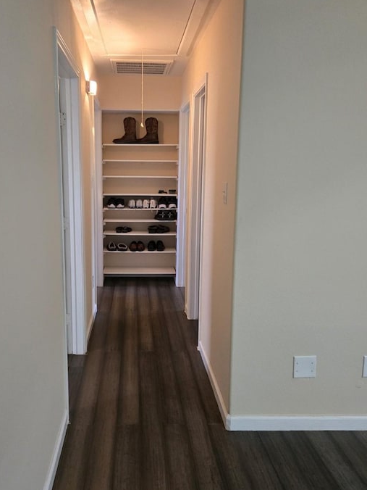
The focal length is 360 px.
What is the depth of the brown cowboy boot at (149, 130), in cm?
471.9
